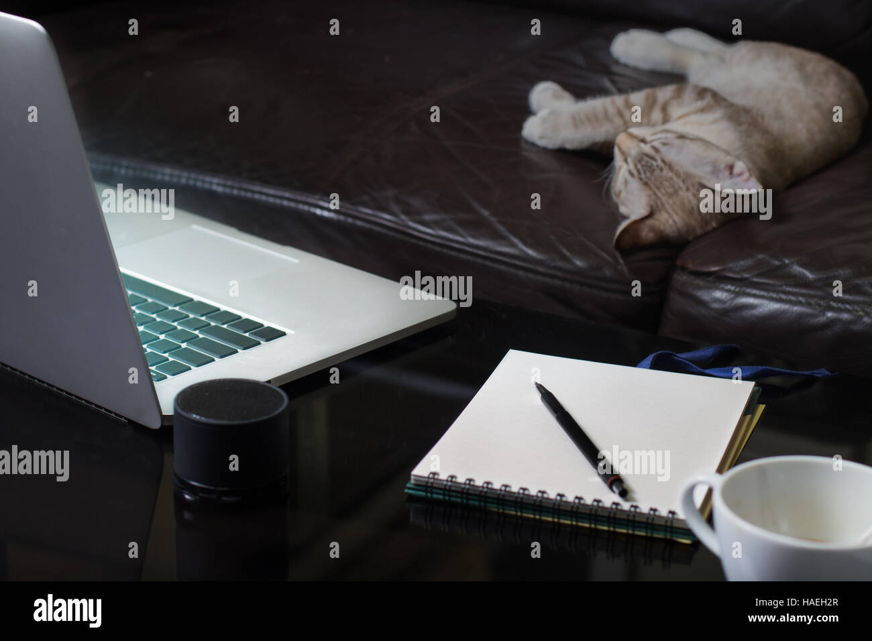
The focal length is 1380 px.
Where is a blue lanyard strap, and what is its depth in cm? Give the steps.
Location: (720, 371)
Opposite edges: (638, 364), (834, 374)
Size in pixels = √((834 − 638)² + (374 − 364)²) = 196 px
Real size ≈ 14.0 cm
Depth = focal length × real size / size in pixels = 1380 × 14.0 / 196 = 98.6 cm
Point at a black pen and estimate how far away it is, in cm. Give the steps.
Location: (581, 440)
Opposite edges: (535, 383), (625, 497)
Size in pixels = √((625 − 535)² + (497 − 383)²) = 145 px
Real size ≈ 9.0 cm
Depth = focal length × real size / size in pixels = 1380 × 9.0 / 145 = 85.7 cm
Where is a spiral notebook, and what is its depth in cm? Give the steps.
Location: (616, 423)
Opposite edges: (417, 464), (752, 428)
Size in pixels = √((752 − 417)² + (464 − 428)²) = 337 px
Real size ≈ 21.0 cm
Depth = focal length × real size / size in pixels = 1380 × 21.0 / 337 = 86.0 cm
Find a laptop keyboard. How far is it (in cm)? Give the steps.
Location: (188, 330)
Opposite edges: (133, 318), (284, 335)
Size in pixels = √((284 − 133)² + (335 − 318)²) = 152 px
Real size ≈ 10.9 cm
Depth = focal length × real size / size in pixels = 1380 × 10.9 / 152 = 99.0 cm
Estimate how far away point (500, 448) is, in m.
0.852
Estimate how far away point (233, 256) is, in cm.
113.7
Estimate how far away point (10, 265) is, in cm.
88.1
